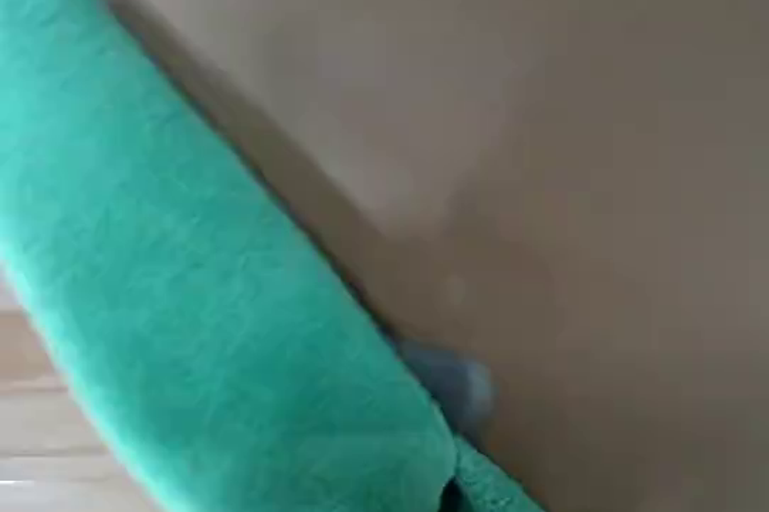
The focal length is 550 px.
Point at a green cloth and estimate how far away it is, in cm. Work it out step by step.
Position in the image: (213, 345)
Edges: (105, 437), (318, 252)
Apparent span = √((318 - 105)² + (437 - 252)²) = 282 px
Physical span ≈ 6.9 cm
Depth = focal length · physical span / apparent span = 550 · 6.9 / 282 = 13.5 cm
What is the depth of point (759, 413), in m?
0.160
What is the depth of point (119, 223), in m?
0.130
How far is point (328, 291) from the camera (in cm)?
14.1
